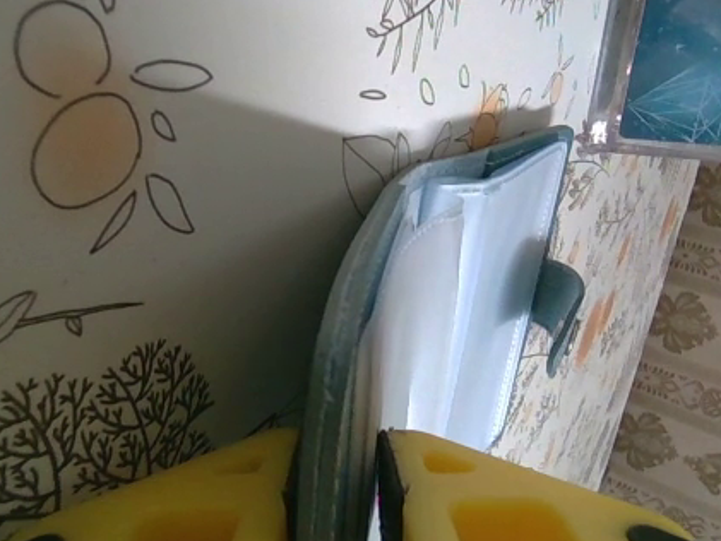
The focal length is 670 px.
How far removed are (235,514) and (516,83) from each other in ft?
0.399

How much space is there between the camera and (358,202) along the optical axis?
11.1cm

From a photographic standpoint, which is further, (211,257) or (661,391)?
(661,391)

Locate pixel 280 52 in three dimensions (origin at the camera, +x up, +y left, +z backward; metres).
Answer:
(0.028, 0.010, -0.083)

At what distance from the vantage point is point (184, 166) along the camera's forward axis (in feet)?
0.246

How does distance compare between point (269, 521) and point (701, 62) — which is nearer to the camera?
point (269, 521)

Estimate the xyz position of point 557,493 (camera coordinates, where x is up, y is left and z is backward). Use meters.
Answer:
(-0.023, -0.021, -0.073)

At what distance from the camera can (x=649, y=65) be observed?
8.47 inches

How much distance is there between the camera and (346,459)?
79mm

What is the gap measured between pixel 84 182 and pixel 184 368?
3.1cm

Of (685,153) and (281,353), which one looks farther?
(685,153)

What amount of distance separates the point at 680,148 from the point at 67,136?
0.219 meters

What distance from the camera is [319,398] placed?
3.02 inches

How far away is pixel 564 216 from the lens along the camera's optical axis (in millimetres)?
237

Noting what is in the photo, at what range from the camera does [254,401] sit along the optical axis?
10.4 cm

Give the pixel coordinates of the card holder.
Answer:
[447, 291]

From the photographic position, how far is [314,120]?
3.68 inches
